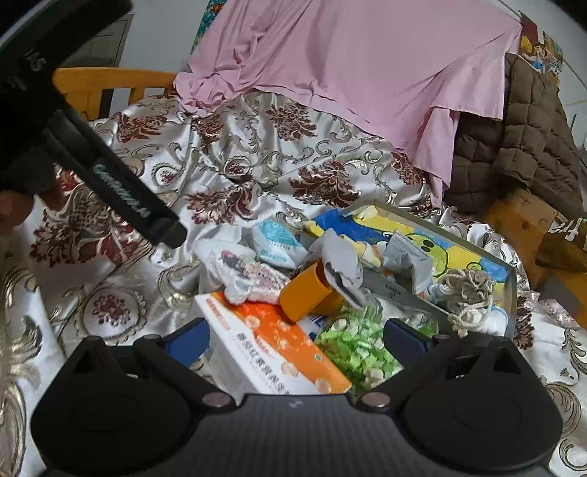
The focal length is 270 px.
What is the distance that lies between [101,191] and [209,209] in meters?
0.274

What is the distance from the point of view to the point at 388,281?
336 millimetres

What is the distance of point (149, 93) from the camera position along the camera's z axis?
2.137 feet

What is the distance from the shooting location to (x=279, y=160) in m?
0.591

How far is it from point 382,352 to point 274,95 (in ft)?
2.603

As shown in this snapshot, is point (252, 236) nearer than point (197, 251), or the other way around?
point (197, 251)

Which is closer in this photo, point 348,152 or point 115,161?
point 115,161

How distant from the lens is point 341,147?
67.8 centimetres

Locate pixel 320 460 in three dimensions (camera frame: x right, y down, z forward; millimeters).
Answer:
(4, 37, 39)

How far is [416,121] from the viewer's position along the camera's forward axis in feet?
2.874

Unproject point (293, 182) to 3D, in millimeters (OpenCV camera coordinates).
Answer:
(-7, -157, 567)

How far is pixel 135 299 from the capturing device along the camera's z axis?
0.216 meters

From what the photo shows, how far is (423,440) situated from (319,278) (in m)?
0.187

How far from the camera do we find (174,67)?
3.213ft

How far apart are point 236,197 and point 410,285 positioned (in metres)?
0.289

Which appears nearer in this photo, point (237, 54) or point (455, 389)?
point (455, 389)

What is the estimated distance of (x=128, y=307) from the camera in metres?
0.204
